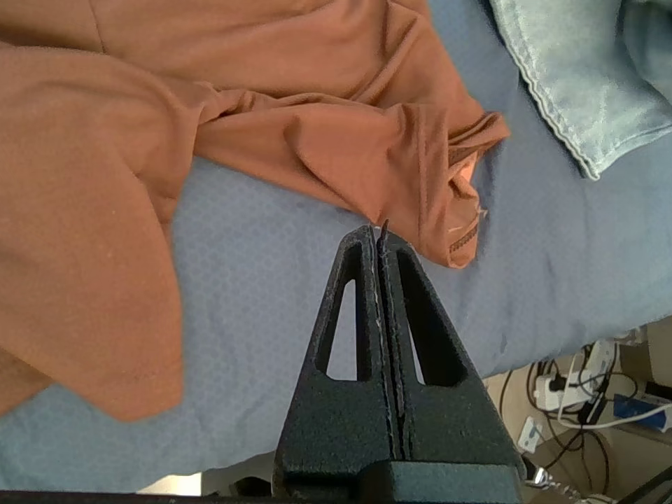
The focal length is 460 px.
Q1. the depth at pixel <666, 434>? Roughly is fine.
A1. approximately 52 in

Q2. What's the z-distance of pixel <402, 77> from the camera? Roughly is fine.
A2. approximately 14 in

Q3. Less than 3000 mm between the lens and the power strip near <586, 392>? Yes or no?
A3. yes

